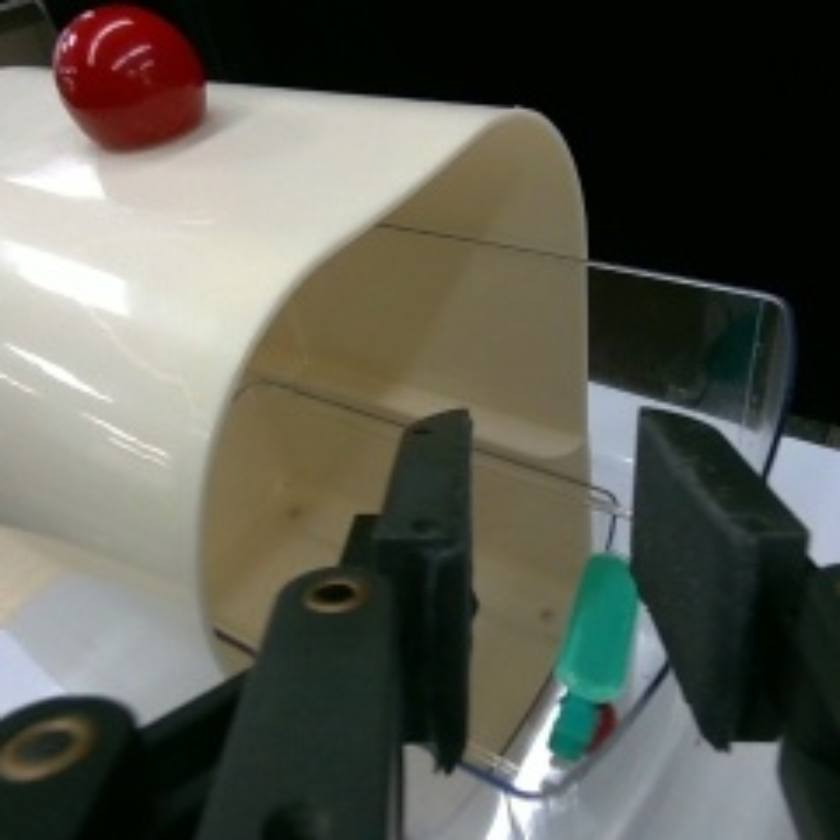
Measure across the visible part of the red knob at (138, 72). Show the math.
Real size ≈ 2.5 cm
Edge pixels: (65, 97), (198, 52)
Size in the image = √((198 - 65)² + (97 - 52)²) = 140 px
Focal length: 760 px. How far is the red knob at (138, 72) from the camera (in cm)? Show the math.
Depth = focal length × real size / size in the image = 760 × 2.5 / 140 = 13.6 cm
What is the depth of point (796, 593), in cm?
7.5
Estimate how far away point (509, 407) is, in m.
0.238
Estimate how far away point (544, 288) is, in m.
0.204
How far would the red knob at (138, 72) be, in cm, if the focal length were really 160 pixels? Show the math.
Depth = focal length × real size / size in the image = 160 × 2.5 / 140 = 2.9 cm
